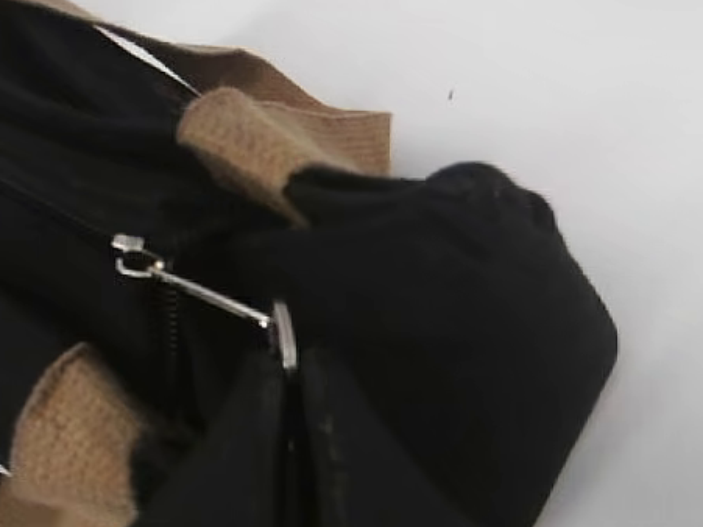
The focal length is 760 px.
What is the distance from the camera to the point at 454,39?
334 millimetres

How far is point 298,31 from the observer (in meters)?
0.355

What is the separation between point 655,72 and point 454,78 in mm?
77

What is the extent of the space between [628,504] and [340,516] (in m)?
0.218

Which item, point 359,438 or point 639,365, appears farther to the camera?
point 639,365

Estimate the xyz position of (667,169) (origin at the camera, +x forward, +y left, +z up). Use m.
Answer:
(0.296, -0.118, 0.035)

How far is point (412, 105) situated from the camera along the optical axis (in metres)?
0.329

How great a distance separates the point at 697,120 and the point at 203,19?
225 millimetres

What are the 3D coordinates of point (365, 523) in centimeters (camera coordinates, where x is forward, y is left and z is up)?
(7.5, -0.1, -2.5)

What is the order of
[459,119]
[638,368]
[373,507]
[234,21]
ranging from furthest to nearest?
1. [234,21]
2. [459,119]
3. [638,368]
4. [373,507]

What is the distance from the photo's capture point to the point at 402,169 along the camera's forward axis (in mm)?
321

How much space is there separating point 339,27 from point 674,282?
7.08 inches

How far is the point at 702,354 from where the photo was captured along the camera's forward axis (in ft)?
0.901

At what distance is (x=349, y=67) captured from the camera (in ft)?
1.123

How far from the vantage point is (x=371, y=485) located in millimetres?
82

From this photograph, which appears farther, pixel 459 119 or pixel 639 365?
pixel 459 119

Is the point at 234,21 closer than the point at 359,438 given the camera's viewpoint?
No

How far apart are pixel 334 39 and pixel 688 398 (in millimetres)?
207

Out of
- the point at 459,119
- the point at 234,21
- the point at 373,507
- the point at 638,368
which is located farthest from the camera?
the point at 234,21

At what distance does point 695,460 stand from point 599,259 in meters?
0.076

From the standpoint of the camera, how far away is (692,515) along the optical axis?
261 millimetres

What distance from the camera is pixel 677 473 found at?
0.871ft

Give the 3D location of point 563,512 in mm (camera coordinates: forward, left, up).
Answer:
(270, -72, -85)
